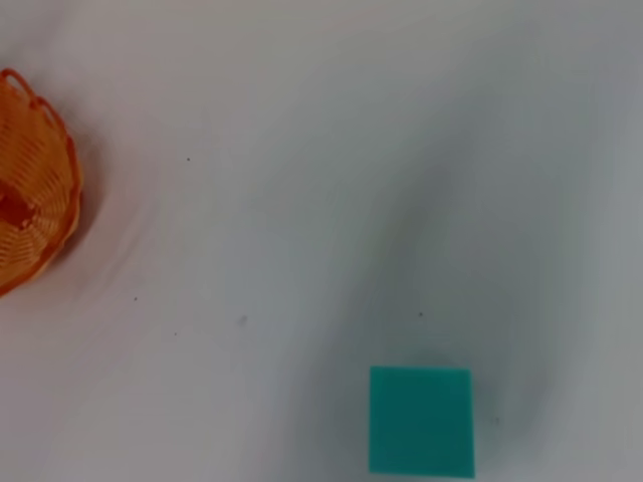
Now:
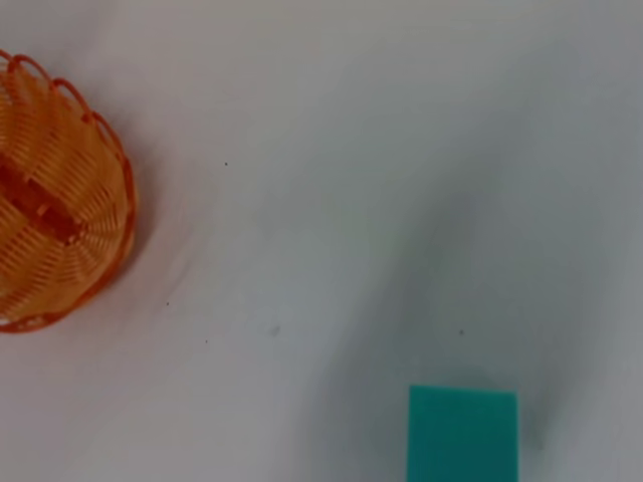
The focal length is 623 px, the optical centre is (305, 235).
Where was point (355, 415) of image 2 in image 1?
[321, 401]
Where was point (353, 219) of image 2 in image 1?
[314, 206]
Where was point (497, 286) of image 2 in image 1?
[458, 268]
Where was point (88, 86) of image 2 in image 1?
[40, 79]
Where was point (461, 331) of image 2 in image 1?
[424, 314]
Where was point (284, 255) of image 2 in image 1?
[246, 245]
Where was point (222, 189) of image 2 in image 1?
[181, 180]
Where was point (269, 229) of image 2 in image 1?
[230, 219]
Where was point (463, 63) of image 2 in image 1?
[418, 47]
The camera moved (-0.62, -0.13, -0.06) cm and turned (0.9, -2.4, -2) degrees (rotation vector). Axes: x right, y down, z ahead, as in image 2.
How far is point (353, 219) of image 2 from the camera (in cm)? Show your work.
Match in image 1: (314, 206)
Lens distortion: small
Without the rotation = (314, 206) rotated by (-0.9, 2.4, 2) degrees = (341, 217)
Shift in x = 341 - 353 = -12 px
Pixels from centre = 341 - 305 = 36 px
Depth = (focal length · move right - pixels from centre · move ahead) / shift = (623 · (-0.62) - 36 · (-0.06)) / (-12) = (-386.26 - (-2.16)) / (-12) = -384.1 / (-12) = 32.0 cm
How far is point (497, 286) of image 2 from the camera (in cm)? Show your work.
Match in image 1: (458, 268)
Lens distortion: small
Without the rotation = (458, 268) rotated by (-0.9, 2.4, 2) degrees = (485, 284)
Shift in x = 485 - 497 = -12 px
Pixels from centre = 485 - 305 = 180 px
Depth = (focal length · move right - pixels from centre · move ahead) / shift = (623 · (-0.62) - 180 · (-0.06)) / (-12) = (-386.26 - (-10.8)) / (-12) = -375.46 / (-12) = 31.3 cm
